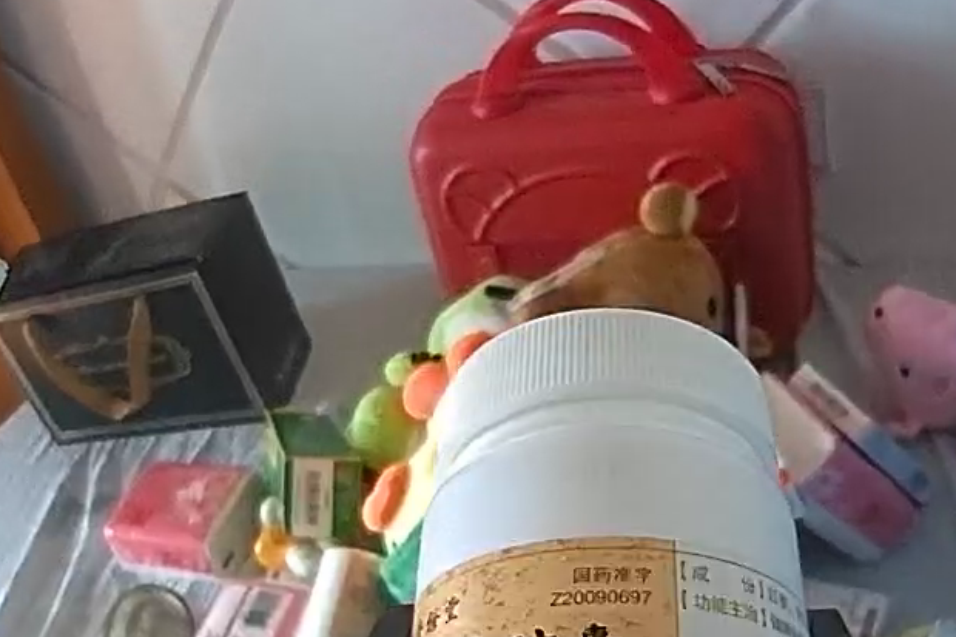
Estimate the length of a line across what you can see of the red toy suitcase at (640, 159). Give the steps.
Real size ≈ 29.0 cm
Opposite edges: (420, 114), (813, 195)
Size in the image = √((813 - 420)² + (195 - 114)²) = 401 px
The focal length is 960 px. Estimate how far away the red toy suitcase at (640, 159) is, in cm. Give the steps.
Depth = focal length × real size / size in the image = 960 × 29.0 / 401 = 69.4 cm
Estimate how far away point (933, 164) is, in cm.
75.3
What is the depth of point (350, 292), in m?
0.913
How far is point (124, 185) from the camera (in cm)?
96.3
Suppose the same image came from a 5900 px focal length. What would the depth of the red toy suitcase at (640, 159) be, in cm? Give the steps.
Depth = focal length × real size / size in the image = 5900 × 29.0 / 401 = 426.7 cm
